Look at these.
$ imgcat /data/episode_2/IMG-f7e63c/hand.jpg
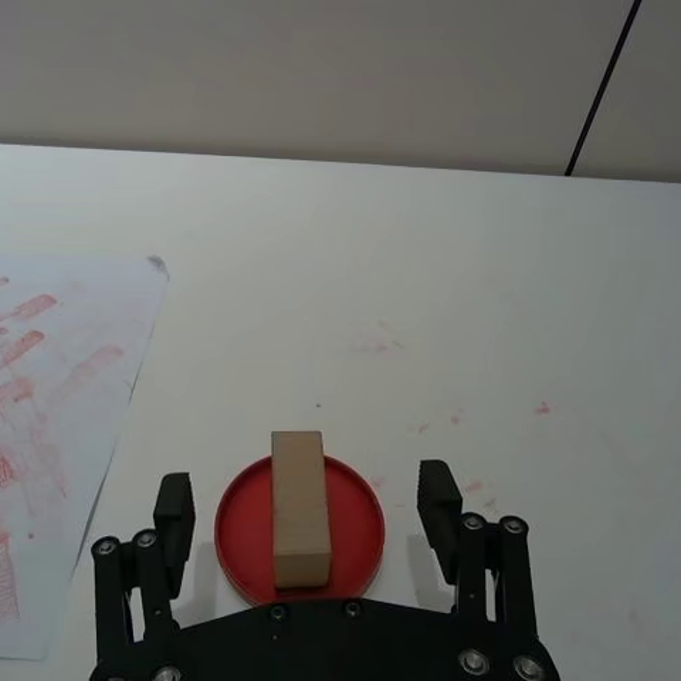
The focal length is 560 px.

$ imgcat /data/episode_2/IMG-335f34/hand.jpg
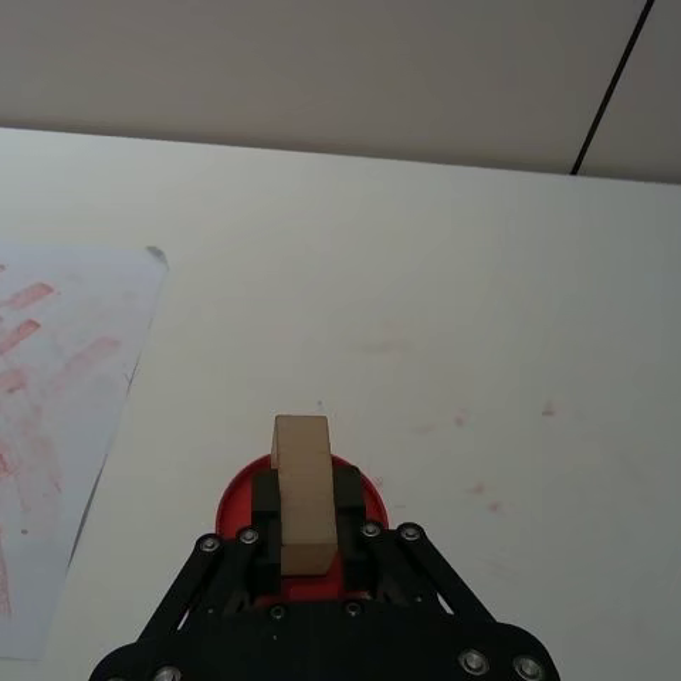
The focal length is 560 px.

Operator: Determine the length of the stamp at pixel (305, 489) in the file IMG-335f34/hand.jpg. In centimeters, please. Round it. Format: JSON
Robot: {"value_cm": 5}
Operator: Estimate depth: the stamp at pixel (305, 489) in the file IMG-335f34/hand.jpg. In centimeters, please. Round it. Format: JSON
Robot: {"value_cm": 16}
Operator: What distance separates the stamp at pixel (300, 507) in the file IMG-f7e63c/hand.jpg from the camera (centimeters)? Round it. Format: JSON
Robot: {"value_cm": 19}
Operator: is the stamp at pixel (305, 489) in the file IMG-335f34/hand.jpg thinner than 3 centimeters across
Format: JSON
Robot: {"value": true}
